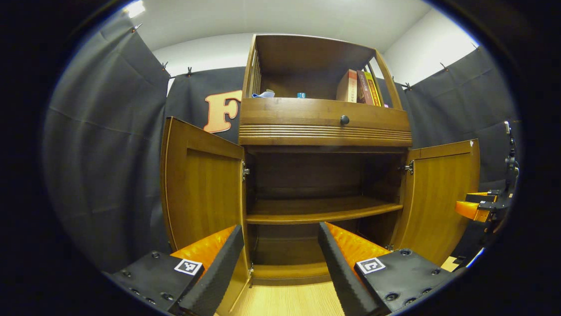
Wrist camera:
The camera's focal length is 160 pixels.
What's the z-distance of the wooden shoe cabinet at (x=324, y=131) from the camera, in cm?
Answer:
About 41.7 cm from the camera.
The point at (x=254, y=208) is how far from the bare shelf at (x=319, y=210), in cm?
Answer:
I get 23.7 cm.
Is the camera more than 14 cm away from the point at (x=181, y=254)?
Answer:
no
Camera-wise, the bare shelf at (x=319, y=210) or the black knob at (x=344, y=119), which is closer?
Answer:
Going with the black knob.
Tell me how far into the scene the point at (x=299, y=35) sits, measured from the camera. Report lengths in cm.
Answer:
That's 52.9 cm.
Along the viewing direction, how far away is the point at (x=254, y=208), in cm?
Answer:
56.2 cm, roughly.
